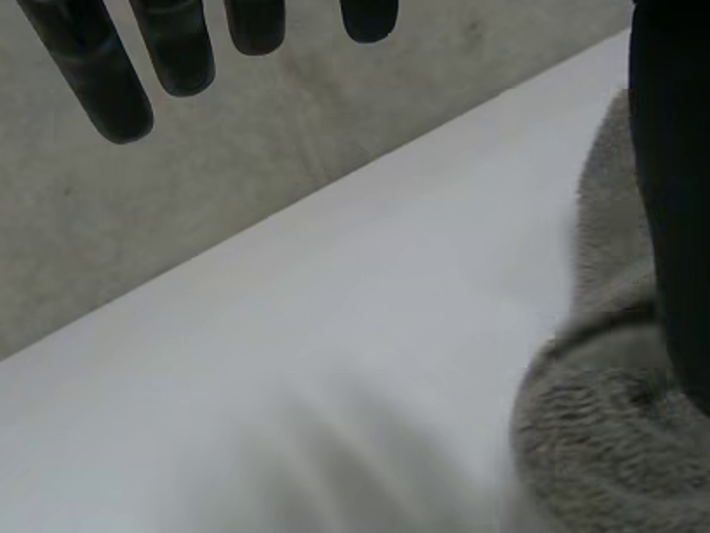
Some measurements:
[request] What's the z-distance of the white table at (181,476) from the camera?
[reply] around 0.358 m
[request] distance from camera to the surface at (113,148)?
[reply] around 0.602 m
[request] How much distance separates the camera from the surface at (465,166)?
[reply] around 0.583 m
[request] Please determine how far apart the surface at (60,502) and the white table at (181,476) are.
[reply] around 0.077 m
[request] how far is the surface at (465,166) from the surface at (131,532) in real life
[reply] around 0.387 m
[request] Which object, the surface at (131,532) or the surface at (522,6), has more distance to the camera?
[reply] the surface at (522,6)
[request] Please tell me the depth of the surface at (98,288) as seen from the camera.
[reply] around 0.618 m
